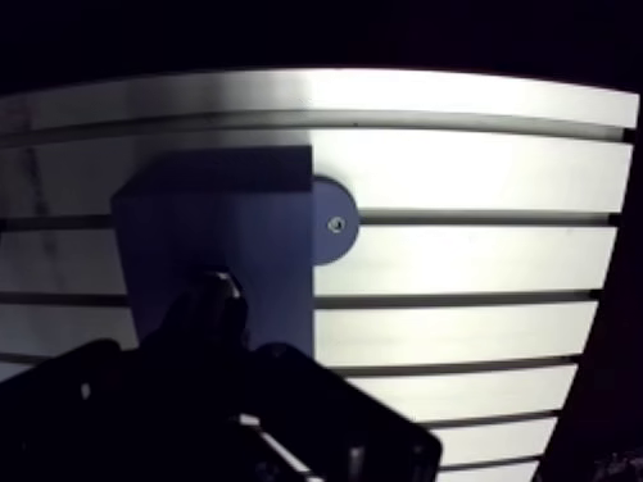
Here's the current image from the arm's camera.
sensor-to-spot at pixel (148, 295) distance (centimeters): 18.3
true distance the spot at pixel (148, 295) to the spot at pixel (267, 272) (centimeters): 4.9
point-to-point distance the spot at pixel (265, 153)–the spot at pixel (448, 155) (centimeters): 8.9
